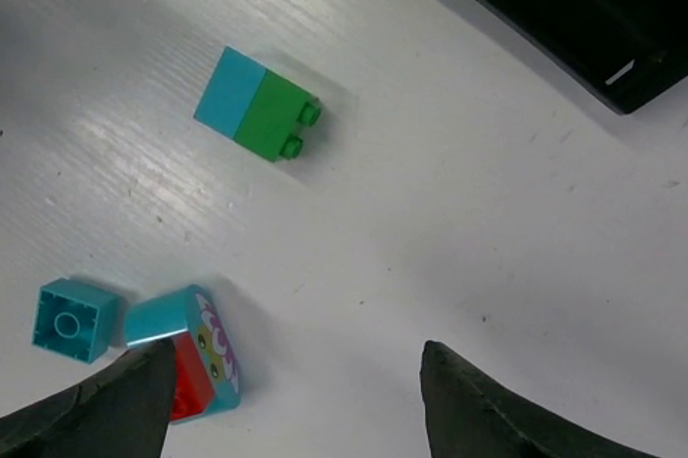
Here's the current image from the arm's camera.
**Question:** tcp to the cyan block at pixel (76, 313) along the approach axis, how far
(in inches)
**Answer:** The cyan block at pixel (76, 313) is 3.2 inches ahead.

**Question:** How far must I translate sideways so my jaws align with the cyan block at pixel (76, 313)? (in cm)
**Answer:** 11.1 centimeters to the left, roughly.

